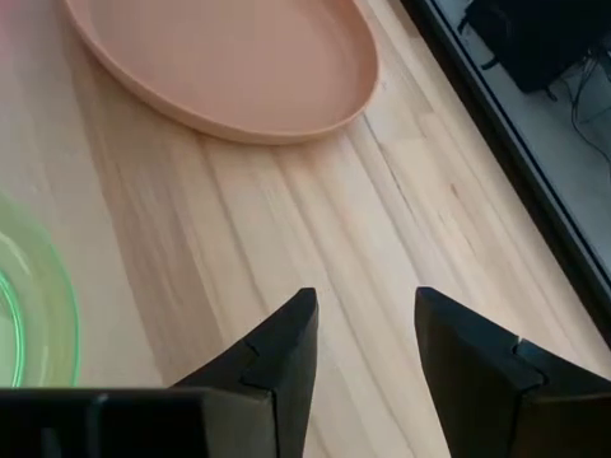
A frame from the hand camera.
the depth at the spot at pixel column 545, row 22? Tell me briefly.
Looks like 1.828 m.
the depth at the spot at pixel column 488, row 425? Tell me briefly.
Looks like 0.067 m.
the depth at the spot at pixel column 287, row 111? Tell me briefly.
Looks like 0.252 m.
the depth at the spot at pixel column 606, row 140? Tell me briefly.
Looks like 2.220 m.
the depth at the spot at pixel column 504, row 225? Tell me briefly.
Looks like 0.288 m.
